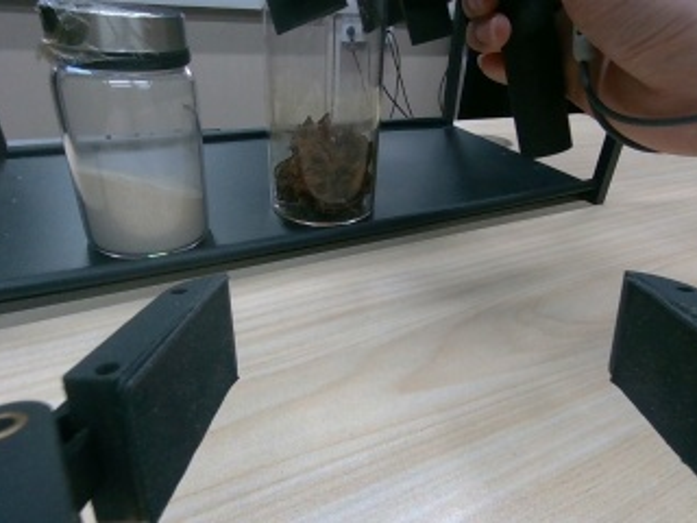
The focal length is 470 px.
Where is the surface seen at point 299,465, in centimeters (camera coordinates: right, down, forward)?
(-1.5, 6.3, 14.8)

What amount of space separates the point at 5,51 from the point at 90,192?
54.94 inches

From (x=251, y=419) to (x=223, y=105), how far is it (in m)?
1.538

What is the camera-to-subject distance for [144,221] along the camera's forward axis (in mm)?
225

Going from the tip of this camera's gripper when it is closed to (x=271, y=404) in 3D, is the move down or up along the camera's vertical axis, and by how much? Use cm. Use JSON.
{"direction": "down", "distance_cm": 4.4}

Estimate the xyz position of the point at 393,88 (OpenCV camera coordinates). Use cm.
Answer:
(16.9, -64.6, 174.6)

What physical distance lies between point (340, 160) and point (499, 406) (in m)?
0.152

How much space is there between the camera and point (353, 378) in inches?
7.13

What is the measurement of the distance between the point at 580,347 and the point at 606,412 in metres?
0.038

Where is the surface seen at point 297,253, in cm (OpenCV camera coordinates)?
(-2.8, -0.4, 26.2)

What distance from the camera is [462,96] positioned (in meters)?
1.501

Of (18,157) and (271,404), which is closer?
(271,404)

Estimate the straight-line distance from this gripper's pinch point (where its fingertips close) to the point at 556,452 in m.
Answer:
0.087

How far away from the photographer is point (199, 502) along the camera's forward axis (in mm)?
137

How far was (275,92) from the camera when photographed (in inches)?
9.69

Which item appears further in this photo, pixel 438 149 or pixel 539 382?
pixel 438 149

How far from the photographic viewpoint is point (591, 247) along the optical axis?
11.15 inches

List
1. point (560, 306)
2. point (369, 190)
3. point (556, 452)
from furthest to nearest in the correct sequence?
point (369, 190), point (560, 306), point (556, 452)

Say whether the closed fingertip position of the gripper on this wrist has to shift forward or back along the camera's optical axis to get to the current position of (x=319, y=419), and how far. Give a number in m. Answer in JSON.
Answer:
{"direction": "forward", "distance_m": 0.052}

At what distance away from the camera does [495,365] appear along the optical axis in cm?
18.9

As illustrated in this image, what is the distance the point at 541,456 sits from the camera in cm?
15.1

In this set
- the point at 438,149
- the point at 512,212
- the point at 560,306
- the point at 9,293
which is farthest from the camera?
the point at 438,149

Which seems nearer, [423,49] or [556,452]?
[556,452]

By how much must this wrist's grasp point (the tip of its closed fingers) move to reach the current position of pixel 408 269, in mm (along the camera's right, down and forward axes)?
(14, -2, 141)

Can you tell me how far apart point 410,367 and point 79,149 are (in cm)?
16.8

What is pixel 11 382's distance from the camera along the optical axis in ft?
0.574

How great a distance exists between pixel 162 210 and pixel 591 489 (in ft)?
0.679
